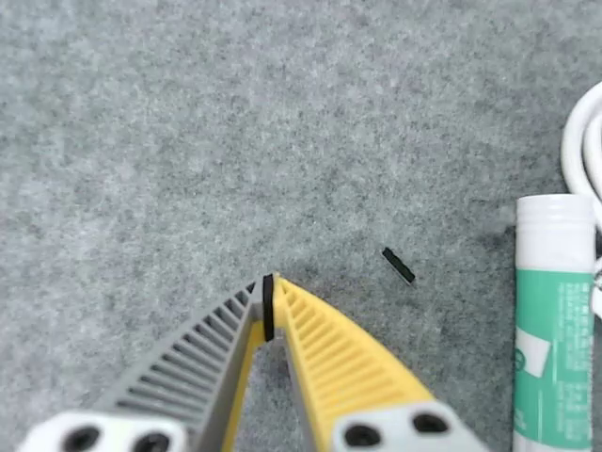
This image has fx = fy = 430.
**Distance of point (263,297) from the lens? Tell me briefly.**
Around 4.7 inches.

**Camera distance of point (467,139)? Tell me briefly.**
I'd estimate 5.4 inches.

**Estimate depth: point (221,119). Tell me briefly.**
Around 5.4 inches.

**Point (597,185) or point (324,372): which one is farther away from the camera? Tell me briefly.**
point (597,185)

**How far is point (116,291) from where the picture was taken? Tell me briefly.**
Depth: 5.2 inches.

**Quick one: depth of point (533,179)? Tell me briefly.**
Point (533,179) sits about 5.4 inches away.

